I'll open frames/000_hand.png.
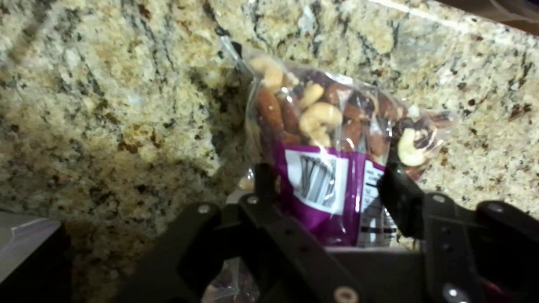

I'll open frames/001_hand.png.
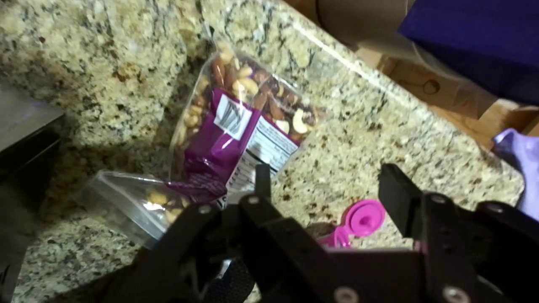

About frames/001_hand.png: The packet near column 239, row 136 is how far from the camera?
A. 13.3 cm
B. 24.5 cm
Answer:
B. 24.5 cm
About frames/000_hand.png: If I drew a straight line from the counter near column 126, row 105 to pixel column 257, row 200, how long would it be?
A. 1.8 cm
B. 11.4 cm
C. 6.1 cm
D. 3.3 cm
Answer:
B. 11.4 cm
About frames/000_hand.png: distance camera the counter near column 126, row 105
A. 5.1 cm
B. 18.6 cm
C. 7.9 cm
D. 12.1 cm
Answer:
B. 18.6 cm
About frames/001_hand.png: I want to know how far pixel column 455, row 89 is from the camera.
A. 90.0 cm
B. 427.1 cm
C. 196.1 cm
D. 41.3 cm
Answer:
A. 90.0 cm
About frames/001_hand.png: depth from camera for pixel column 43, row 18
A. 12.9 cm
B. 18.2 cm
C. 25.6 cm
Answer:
C. 25.6 cm
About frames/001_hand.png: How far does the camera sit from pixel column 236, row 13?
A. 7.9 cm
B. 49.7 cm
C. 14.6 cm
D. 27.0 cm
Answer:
D. 27.0 cm
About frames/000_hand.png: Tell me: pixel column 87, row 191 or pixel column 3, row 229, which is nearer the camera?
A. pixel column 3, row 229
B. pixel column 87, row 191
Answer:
A. pixel column 3, row 229
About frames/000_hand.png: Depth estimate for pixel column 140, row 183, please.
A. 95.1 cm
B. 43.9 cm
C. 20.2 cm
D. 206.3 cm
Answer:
C. 20.2 cm
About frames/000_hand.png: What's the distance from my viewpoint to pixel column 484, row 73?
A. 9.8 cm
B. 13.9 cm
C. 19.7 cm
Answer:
C. 19.7 cm
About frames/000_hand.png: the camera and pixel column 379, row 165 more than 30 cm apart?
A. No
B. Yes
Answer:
A. No
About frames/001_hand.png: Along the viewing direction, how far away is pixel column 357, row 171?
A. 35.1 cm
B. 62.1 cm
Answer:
A. 35.1 cm
